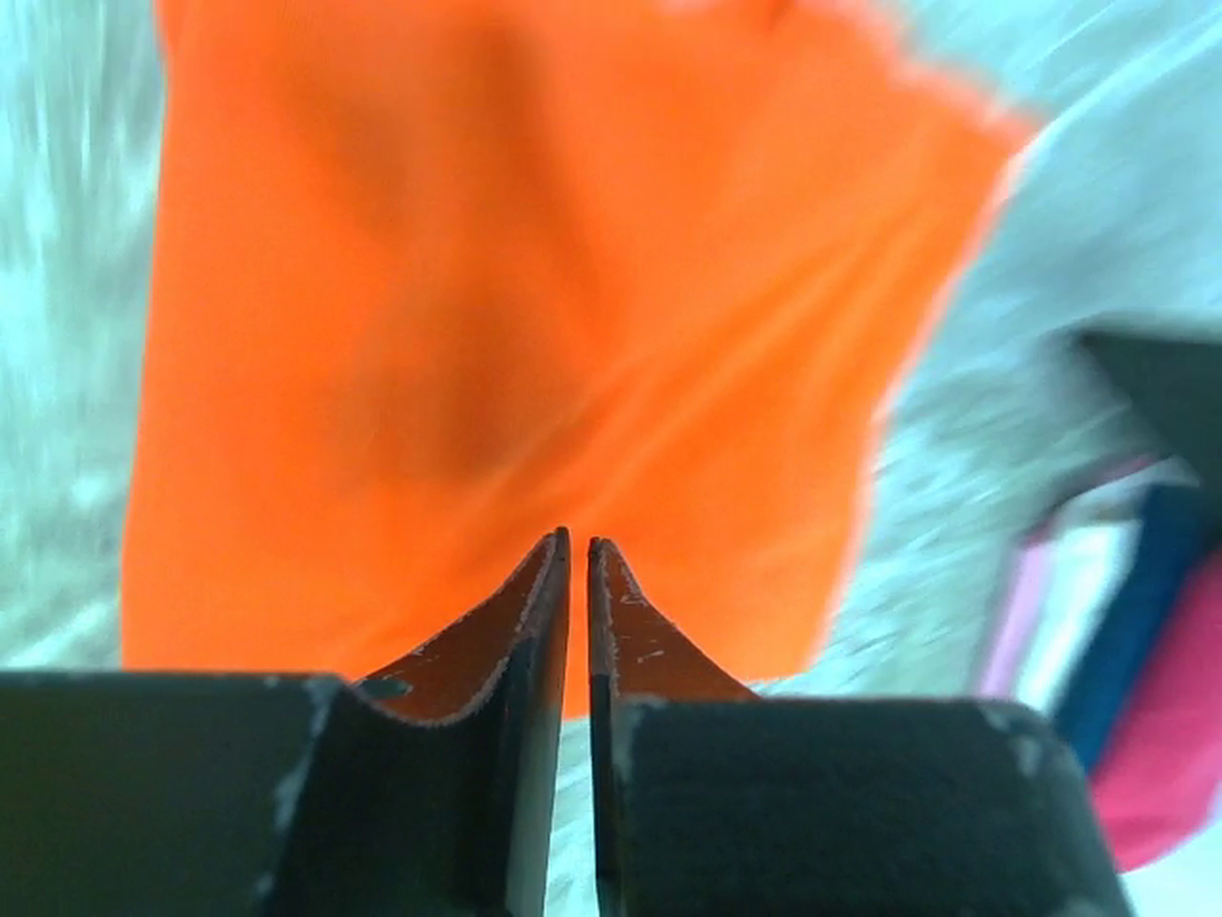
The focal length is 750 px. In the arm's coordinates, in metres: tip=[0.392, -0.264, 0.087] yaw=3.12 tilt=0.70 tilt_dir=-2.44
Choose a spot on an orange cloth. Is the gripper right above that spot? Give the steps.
Orange cloth: pixel (510, 268)
Where the gripper would land: (462, 445)
Error right in the image ≈ 0.016 m
Error up in the image ≈ 0.044 m
Image right, in the arm's axes = (cos(yaw), sin(yaw)) = (cos(3.12), sin(3.12)) = (-1.000, 0.022)
Image up, in the arm's axes = (-sin(yaw), cos(yaw)) = (-0.022, -1.000)
Move = error right * image right + error up * image up = 0.016 * (-1.000, 0.022) + 0.044 * (-0.022, -1.000) = (-0.017, -0.044) m
New position = tip + move = (0.392, -0.264) + (-0.017, -0.044) = (0.375, -0.308) m
Distance to move = sqrt((-0.017)^2 + (-0.044)^2) = 0.047 m
Lined up (within 0.02 m)? 0.047 >= 0.02, so no
